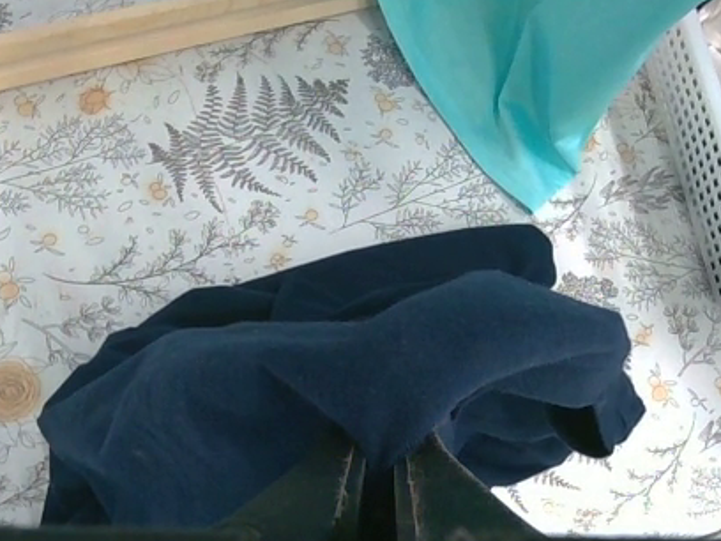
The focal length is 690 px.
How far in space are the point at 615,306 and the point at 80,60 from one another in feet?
1.406

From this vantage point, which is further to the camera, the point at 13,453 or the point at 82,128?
the point at 82,128

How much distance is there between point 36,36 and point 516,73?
332 mm

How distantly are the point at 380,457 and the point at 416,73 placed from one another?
465 millimetres

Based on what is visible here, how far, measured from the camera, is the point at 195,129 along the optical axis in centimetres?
51.0

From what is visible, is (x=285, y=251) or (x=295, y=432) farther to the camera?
(x=285, y=251)

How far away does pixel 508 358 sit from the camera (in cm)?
13.3

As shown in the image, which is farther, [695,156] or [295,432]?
[695,156]

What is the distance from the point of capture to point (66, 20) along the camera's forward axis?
0.472 m

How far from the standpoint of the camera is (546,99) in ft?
1.604

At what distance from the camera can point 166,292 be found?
1.548 ft

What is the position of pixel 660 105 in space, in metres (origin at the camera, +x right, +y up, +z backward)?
(0.250, 0.137, -0.571)

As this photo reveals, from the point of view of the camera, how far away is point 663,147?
56.8 cm

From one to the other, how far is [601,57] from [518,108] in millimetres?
109

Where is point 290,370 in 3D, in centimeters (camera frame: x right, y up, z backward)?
(-1.3, -1.9, -12.9)

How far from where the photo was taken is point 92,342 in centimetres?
45.4

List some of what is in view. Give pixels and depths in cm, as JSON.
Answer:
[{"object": "cloth", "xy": [352, 358], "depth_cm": 12.5}]

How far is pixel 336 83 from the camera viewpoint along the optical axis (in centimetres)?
53.8
